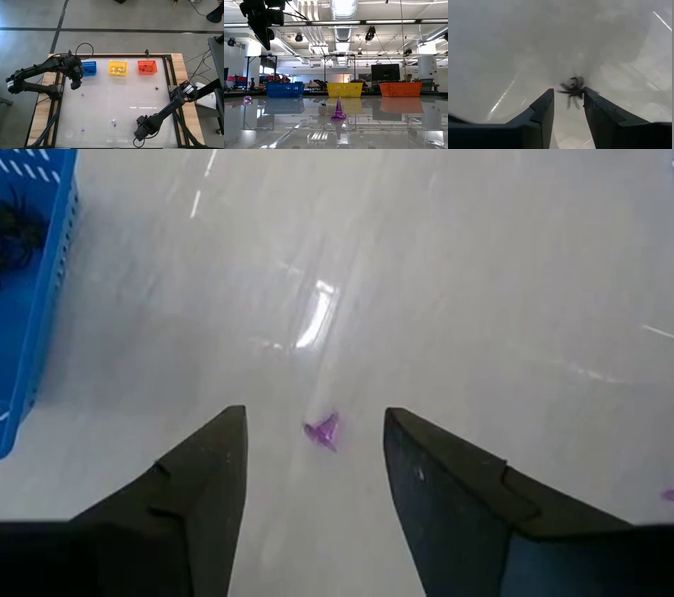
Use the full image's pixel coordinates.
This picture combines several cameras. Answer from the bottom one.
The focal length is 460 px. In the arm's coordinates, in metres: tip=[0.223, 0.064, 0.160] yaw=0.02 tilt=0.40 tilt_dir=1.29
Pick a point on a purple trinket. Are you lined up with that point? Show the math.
Purple trinket: at (322, 430)
Going straight down, the gripper lands at: (259, 388)
Gap right in the picture ~ 0.037 m
Gap up in the picture ~ -0.027 m
Picture right, in the arm's axes = (cos(yaw), sin(yaw)) = (cos(0.02), sin(0.02)) = (1.000, 0.020)
Picture up, in the arm's axes = (-sin(yaw), cos(yaw)) = (-0.020, 1.000)
Move = gap right * picture right + gap up * picture up = 0.037 * (1.000, 0.020) + (-0.027) * (-0.020, 1.000) = (0.038, -0.026) m
Target = tip + move = (0.223, 0.064) + (0.038, -0.026) = (0.261, 0.038) m
Distance to move = sqrt(0.038**2 + (-0.026)**2) = 0.046 m
Lined up (within 0.02 m)? 0.046 >= 0.02, so no
